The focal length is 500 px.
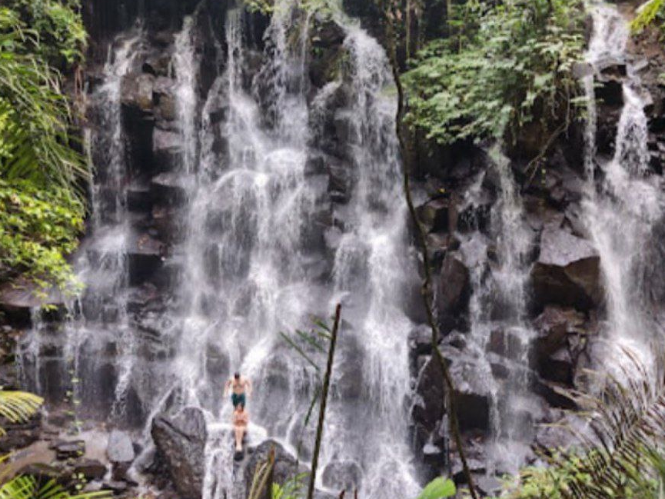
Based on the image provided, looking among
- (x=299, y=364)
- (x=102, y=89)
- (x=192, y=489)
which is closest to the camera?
(x=192, y=489)

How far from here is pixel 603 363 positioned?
821 centimetres

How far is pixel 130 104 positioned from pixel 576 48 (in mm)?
11156

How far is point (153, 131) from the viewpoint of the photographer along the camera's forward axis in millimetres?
14126

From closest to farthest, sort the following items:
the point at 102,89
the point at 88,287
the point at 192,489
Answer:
the point at 192,489 → the point at 88,287 → the point at 102,89

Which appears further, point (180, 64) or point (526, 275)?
point (180, 64)

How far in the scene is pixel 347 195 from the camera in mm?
12887

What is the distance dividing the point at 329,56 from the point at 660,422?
550 inches

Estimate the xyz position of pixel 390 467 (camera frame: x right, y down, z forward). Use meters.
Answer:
(1.03, 3.87, 8.75)

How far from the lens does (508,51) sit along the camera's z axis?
1016 centimetres

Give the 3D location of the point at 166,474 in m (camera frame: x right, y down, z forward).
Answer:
(-2.85, 3.89, 8.82)

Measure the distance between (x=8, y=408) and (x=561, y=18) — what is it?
421 inches

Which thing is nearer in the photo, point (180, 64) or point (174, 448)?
point (174, 448)

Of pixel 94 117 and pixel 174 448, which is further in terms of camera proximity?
pixel 94 117

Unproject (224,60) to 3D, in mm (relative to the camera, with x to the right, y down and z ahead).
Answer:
(-3349, -5896, 15923)

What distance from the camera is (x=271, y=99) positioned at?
15.4 metres

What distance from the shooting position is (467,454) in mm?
8106

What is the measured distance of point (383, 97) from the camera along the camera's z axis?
1354cm

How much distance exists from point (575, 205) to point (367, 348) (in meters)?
5.28

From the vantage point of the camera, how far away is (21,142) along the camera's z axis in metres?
2.78

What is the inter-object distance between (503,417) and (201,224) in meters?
8.76

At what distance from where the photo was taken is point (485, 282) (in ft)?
32.3

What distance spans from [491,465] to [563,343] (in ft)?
8.58
